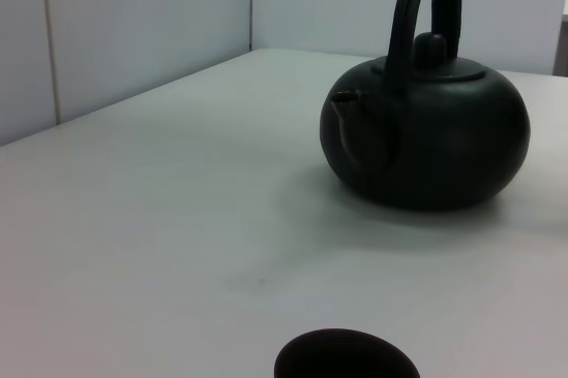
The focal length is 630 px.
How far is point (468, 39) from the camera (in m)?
0.804
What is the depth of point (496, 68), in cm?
79.9
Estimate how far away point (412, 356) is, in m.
0.278
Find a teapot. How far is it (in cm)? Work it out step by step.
Pixel: (428, 131)
Edge pixels: (373, 58), (525, 158)
Apparent size = √((525 - 373)² + (158 - 58)²) = 182 px
Actual size ≈ 11.4 cm
Distance from the camera = focal length · actual size / apparent size = 630 · 11.4 / 182 = 39.5 cm
